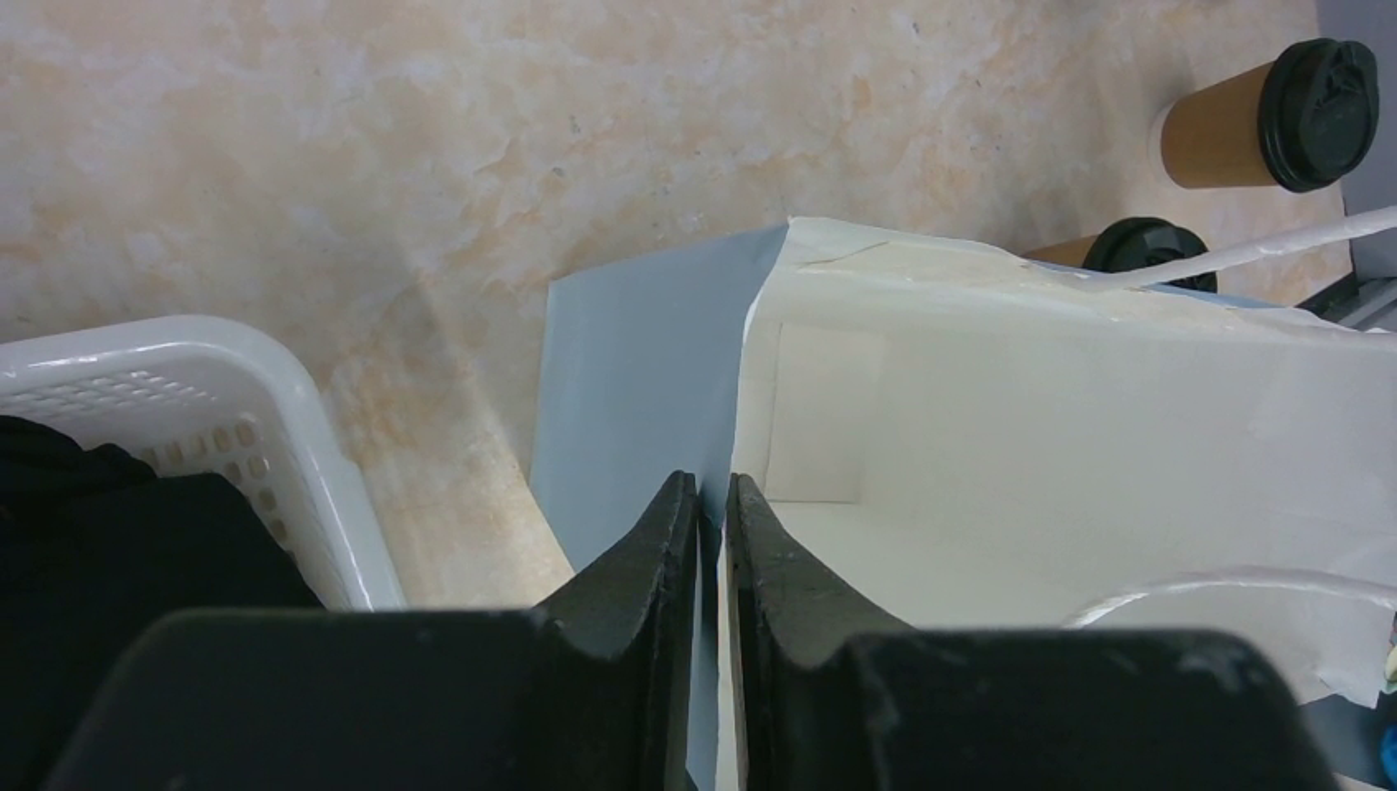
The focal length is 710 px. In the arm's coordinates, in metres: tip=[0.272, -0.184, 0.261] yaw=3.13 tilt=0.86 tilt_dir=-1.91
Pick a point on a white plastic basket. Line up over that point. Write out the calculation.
White plastic basket: pixel (198, 353)
Going straight down, the gripper lands at: (548, 404)
Offset right in the image ≈ -0.128 m
Offset up in the image ≈ 0.029 m
Image right, in the arm's axes = (cos(yaw), sin(yaw)) = (cos(3.13), sin(3.13)) = (-1.000, 0.012)
Image up, in the arm's axes = (-sin(yaw), cos(yaw)) = (-0.012, -1.000)
Move = offset right × image right + offset up × image up = -0.128 × (-1.000, 0.012) + 0.029 × (-0.012, -1.000) = (0.128, -0.031) m
New position = tip + move = (0.272, -0.184) + (0.128, -0.031) = (0.400, -0.215) m
Length of the move = √(0.128² + (-0.031)²) = 0.132 m
Lined up before moving (within 0.02 m)? 0.132 ≥ 0.02, so no
